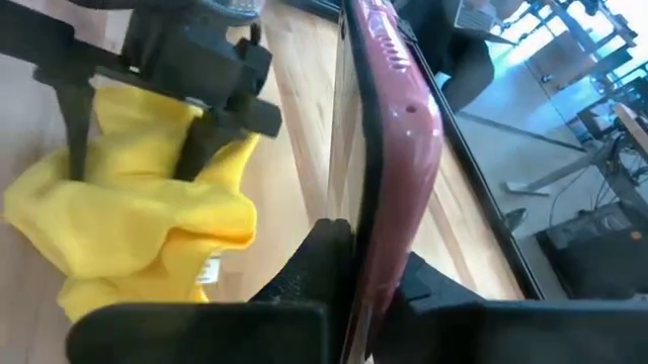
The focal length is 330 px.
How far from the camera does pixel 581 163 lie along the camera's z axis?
7.678ft

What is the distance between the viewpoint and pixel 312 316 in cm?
3.5

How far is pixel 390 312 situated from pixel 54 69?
0.747ft

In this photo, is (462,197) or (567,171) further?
(567,171)

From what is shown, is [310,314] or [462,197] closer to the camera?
[310,314]

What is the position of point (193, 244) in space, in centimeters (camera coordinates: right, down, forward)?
(-8.8, 4.3, 22.6)

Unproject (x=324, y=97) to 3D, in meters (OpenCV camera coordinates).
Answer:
(0.003, -0.115, 0.452)

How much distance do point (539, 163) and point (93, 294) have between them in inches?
140.23

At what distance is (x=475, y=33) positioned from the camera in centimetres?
175.3

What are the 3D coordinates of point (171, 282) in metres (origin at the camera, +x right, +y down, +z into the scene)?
(-0.102, 0.068, 0.222)

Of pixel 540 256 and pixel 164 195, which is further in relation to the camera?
pixel 540 256

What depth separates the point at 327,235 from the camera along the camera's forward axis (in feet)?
0.300

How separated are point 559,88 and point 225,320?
3997 millimetres

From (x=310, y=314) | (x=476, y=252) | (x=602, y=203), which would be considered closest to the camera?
(x=310, y=314)

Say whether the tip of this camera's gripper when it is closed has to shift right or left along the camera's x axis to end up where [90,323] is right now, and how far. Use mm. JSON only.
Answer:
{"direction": "left", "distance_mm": 35}

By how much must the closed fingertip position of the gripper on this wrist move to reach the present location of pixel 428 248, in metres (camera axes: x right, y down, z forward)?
(0.123, 0.065, 0.304)

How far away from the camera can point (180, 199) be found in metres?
0.239

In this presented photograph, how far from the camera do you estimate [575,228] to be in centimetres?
222.5

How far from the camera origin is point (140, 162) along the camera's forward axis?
0.256 metres

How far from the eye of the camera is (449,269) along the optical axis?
415mm

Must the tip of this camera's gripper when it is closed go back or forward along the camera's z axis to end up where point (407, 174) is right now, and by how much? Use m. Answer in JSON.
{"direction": "back", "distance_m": 0.054}

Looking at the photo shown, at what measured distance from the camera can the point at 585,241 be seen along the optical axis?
7.079 feet

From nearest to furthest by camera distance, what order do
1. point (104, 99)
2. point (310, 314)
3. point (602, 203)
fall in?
point (310, 314)
point (104, 99)
point (602, 203)

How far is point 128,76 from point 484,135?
2.951m

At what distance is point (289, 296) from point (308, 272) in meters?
0.010

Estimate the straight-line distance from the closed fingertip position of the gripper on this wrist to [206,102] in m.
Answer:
0.152

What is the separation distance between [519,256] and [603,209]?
2.255 m
